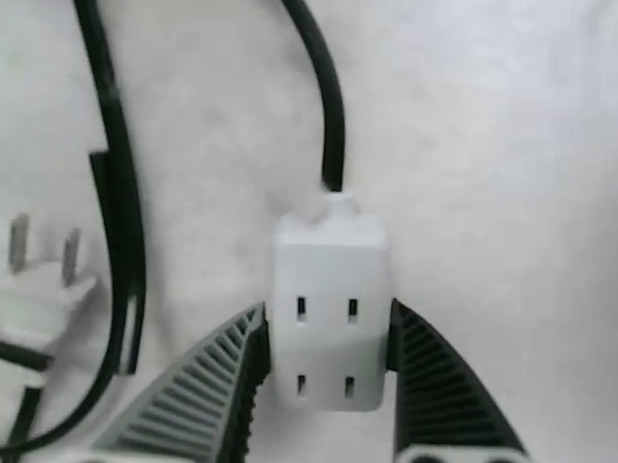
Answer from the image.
Let me know the depth of the spot at pixel column 416, row 226.
[a] 11 centimetres
[b] 8 centimetres
[c] 17 centimetres
a
How far away does the spot at pixel column 489, row 173 sit from the point where this was shot?
[a] 6 centimetres
[b] 2 centimetres
[c] 3 centimetres
[d] 11 centimetres
d
How far from the spot at pixel column 412, row 333 is the spot at pixel column 416, row 226?
[a] 3 centimetres
[b] 6 centimetres
a
Tell me the distance between the spot at pixel column 617, row 104 and the spot at pixel column 467, row 198.
[a] 4 centimetres
[b] 8 centimetres
[c] 32 centimetres
[d] 16 centimetres
a
Tell me how far it is between the spot at pixel column 489, row 173 and the spot at pixel column 250, row 314.
[a] 2 centimetres
[b] 3 centimetres
[c] 7 centimetres
c
